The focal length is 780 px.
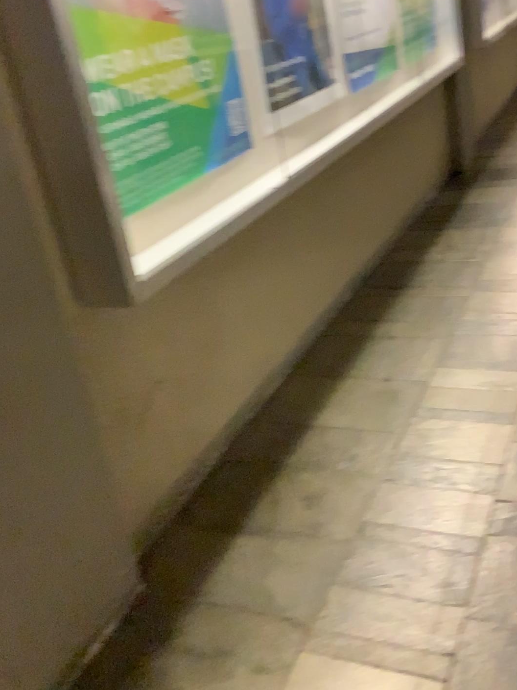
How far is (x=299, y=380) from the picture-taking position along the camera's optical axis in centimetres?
297

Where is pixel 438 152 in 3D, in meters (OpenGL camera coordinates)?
(1.16, 1.23, -4.89)

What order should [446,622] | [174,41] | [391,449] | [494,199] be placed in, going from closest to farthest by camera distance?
1. [446,622]
2. [174,41]
3. [391,449]
4. [494,199]

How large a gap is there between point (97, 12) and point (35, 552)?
49.9 inches

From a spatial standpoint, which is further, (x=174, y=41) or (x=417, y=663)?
(x=174, y=41)

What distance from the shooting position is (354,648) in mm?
1777

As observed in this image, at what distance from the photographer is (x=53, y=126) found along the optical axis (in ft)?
5.79

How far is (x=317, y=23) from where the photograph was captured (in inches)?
121

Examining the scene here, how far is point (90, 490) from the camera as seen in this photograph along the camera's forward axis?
187cm

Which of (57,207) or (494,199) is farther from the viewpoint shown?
(494,199)

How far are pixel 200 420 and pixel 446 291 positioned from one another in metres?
1.54

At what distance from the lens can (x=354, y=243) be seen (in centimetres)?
368

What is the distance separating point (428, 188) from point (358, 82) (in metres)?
1.35

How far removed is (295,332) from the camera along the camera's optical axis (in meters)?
3.10

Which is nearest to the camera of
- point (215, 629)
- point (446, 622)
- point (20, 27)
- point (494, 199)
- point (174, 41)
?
point (20, 27)

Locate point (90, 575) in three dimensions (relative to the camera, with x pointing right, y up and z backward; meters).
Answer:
(-0.39, -0.54, -1.88)

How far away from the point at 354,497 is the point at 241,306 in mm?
781

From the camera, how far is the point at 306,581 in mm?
1999

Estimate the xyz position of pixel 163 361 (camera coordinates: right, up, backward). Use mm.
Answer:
(-273, -47, -2260)

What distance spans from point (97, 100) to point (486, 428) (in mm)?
1534

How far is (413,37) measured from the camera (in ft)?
14.0

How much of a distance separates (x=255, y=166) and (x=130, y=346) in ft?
2.86

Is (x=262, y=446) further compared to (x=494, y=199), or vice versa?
(x=494, y=199)
